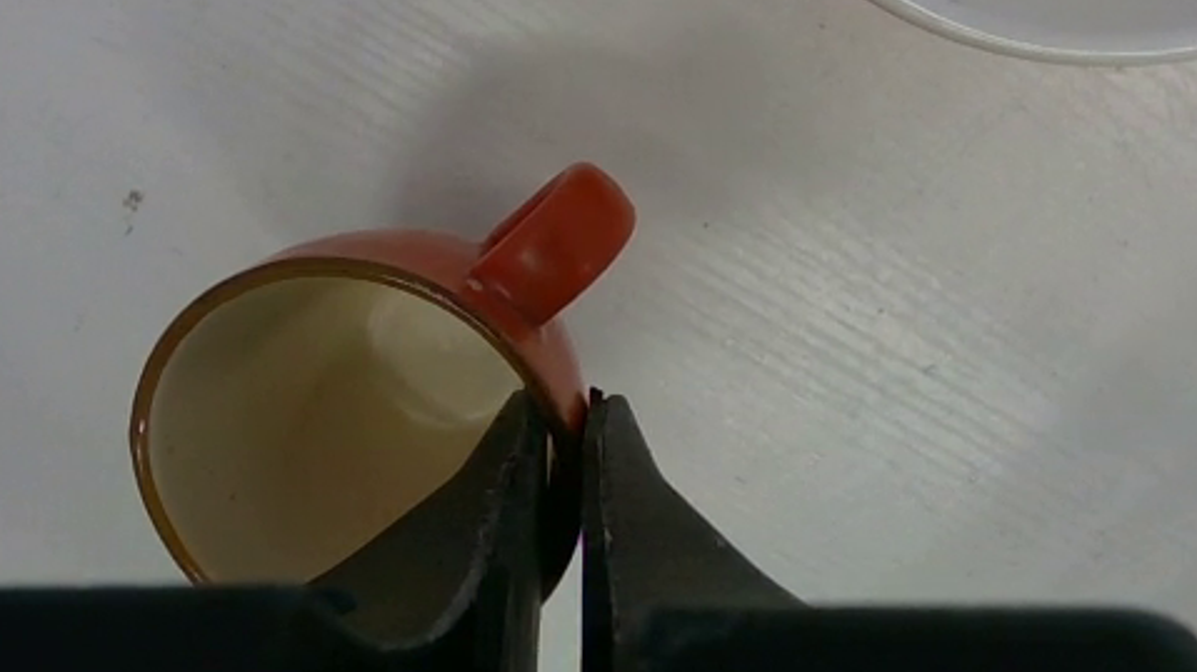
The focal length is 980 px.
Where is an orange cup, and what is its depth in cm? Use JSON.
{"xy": [343, 370], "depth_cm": 17.5}
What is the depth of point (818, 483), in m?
0.211
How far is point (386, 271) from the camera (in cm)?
13.2
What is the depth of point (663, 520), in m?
0.095
